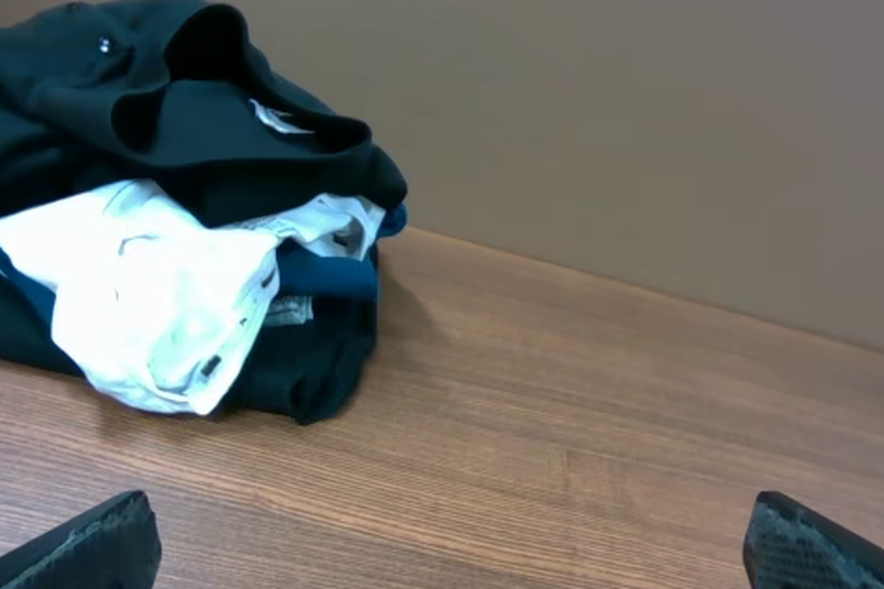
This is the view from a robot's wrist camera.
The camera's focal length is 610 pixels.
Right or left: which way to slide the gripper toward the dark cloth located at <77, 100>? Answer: Left.
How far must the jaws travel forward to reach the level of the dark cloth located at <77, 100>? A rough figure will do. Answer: 23 cm.
